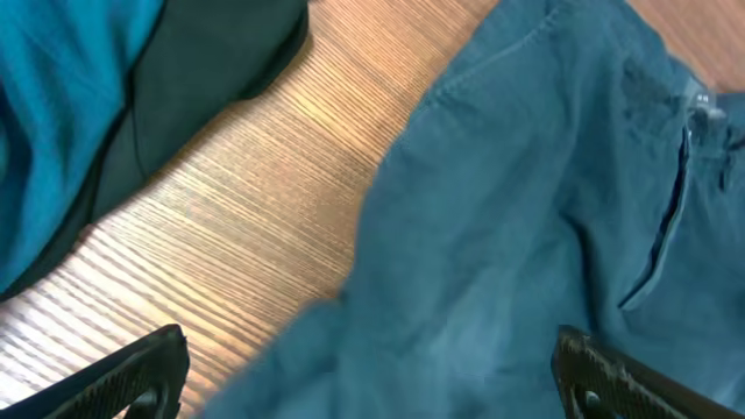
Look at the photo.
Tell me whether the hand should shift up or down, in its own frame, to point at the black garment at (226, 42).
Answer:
Up
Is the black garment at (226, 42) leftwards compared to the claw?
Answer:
Yes
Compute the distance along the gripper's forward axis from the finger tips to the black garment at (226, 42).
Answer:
About 13.9 cm
